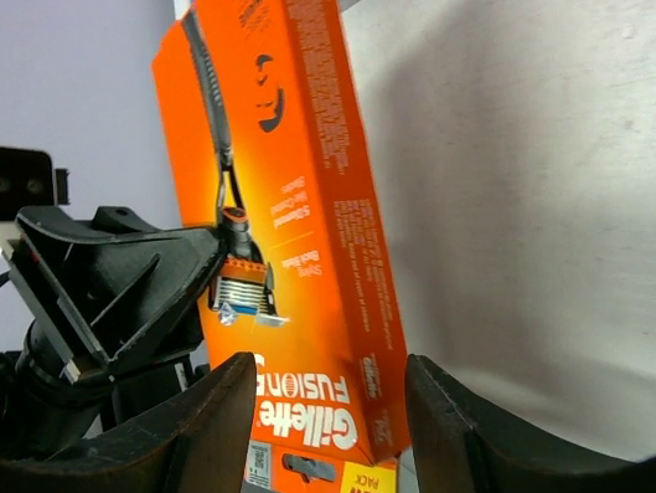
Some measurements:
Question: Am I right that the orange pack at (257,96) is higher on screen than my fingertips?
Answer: yes

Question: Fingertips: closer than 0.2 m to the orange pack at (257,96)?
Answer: yes

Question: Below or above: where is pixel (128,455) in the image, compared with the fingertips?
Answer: below

